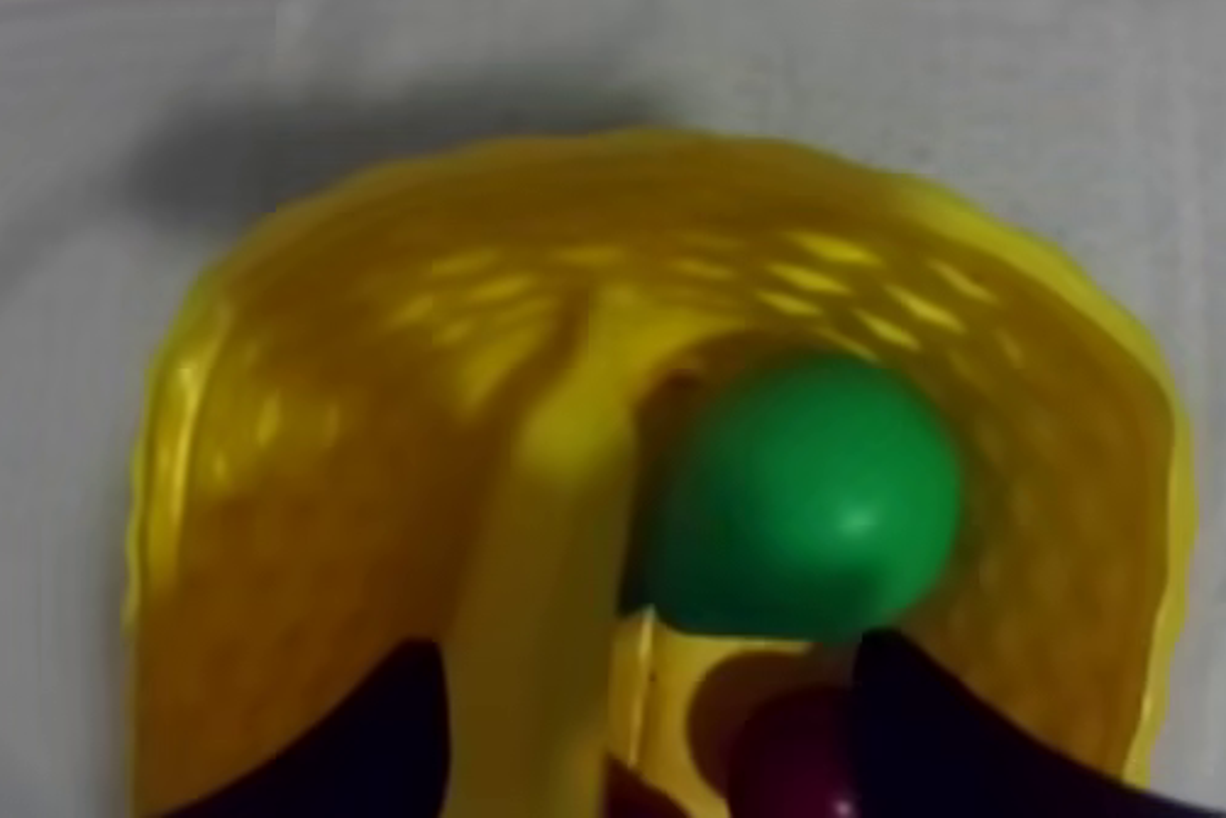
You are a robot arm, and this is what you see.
Input: If you read the photo like a line of English text, does the yellow basket at (296, 438) come after or before the middle?
Output: Before
Input: Which half of the photo could be discarded by mistake without losing the green pear, right or left?
Output: Left
